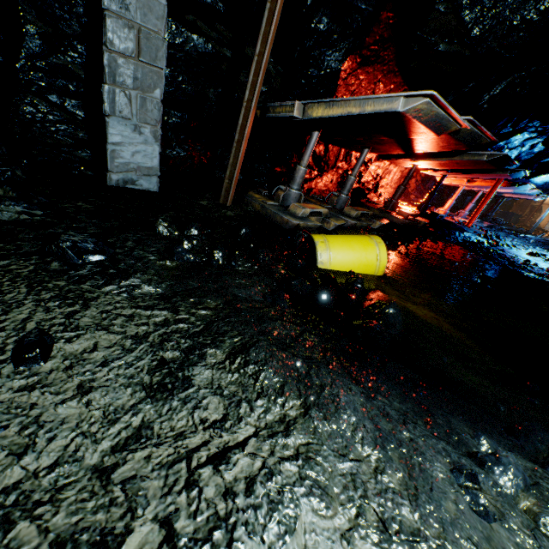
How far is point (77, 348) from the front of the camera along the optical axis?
1.56m

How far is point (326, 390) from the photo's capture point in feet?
5.41

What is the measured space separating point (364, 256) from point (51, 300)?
12.6 ft

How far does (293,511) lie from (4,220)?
3.34 metres

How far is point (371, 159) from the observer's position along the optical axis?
10.4 metres

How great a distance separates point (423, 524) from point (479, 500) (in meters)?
0.36

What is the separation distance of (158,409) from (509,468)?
188cm

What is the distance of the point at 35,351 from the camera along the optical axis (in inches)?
54.6

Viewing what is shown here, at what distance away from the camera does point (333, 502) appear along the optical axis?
1104 mm

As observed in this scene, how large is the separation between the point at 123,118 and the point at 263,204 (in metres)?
2.55

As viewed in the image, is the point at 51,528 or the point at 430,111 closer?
the point at 51,528

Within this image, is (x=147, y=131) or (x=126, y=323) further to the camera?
(x=147, y=131)

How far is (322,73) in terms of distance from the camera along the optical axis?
18.9 ft

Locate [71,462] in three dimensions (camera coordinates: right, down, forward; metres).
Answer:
(-0.78, 0.73, 1.06)

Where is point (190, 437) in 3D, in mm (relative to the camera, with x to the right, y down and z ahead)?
(-382, 746, 1254)

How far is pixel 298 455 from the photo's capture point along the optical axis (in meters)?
1.24

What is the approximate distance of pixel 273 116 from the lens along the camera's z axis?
452 cm

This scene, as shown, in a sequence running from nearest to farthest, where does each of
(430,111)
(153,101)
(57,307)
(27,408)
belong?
(27,408) → (57,307) → (430,111) → (153,101)

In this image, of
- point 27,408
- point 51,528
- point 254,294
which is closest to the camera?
point 51,528

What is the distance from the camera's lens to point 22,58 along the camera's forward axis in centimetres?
388

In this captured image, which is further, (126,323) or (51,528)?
(126,323)

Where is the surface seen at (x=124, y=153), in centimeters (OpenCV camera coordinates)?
(-235, -189, 431)

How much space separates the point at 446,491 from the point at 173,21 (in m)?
6.31
